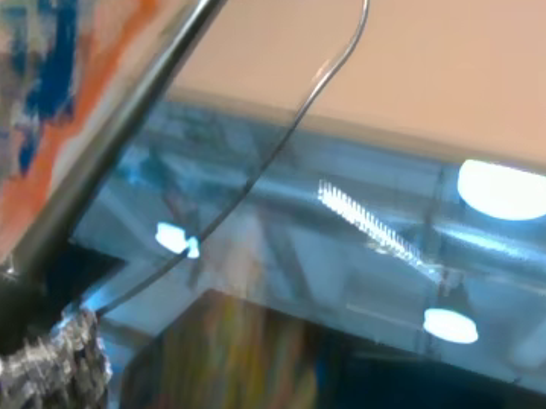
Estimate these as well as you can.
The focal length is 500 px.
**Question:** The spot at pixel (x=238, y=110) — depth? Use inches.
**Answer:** Its depth is about 35.6 in.

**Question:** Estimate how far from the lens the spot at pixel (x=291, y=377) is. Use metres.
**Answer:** I'd say 1.073 m.

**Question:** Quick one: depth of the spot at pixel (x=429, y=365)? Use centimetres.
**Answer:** 101.6 cm from the camera.

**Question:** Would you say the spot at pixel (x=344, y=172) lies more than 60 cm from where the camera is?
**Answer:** Yes.

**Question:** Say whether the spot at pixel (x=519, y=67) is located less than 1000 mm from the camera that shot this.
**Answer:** Yes.

